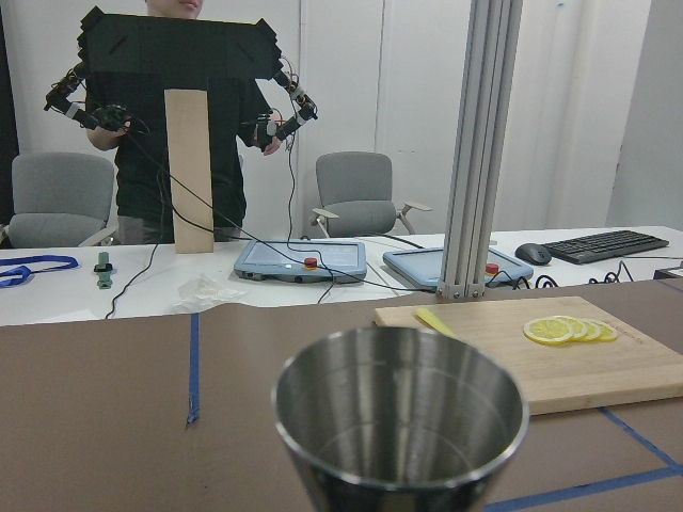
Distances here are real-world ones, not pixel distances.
The direct distance between the point at <52, 255> and the point at <384, 42> works out to 194.0 cm.
The distance between the lens and the point at <544, 443> is 45.2 cm.
The point at <52, 255> lies at roughly 115.5 cm from the camera.
Between the point at <544, 443> and the point at <589, 108>, the distance is 239.8 cm.
